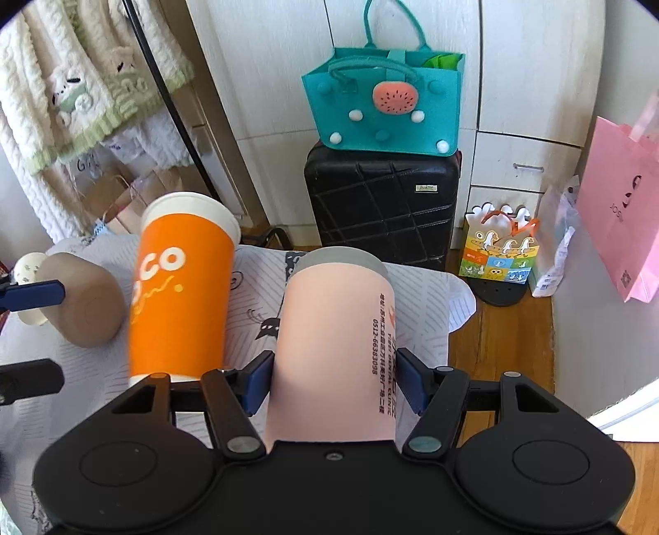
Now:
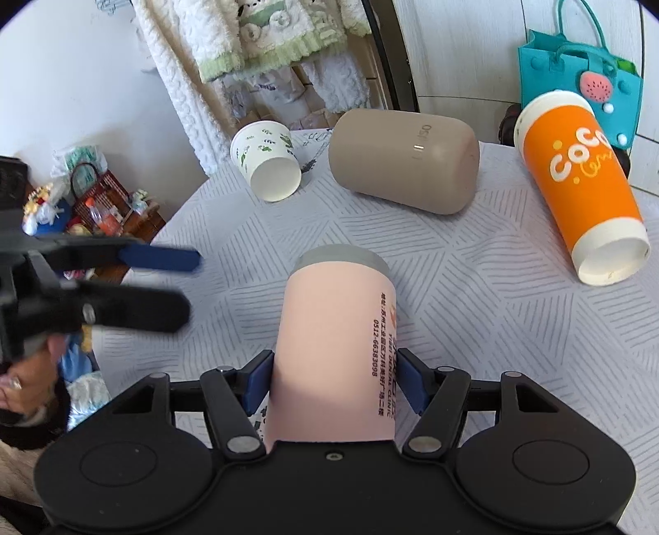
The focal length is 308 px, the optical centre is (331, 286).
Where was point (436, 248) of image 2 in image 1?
[94, 376]
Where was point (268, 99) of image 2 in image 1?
[118, 157]
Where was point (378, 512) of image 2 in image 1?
on the gripper
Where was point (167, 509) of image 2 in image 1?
on the gripper
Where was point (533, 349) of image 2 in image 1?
hidden
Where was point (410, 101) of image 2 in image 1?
hidden
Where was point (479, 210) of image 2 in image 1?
[127, 334]
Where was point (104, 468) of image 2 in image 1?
on the gripper
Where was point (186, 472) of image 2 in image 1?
on the gripper
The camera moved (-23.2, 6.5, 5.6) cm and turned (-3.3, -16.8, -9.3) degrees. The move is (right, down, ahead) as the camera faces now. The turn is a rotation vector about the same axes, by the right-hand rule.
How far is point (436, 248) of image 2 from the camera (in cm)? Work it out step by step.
Match in image 1: (94, 376)
Lens distortion: too large to triangulate
Depth by eye ≈ 21.2 cm
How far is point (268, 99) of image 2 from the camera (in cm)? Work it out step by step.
Match in image 1: (118, 157)
Lens distortion: too large to triangulate
Depth by eye ≈ 115.0 cm
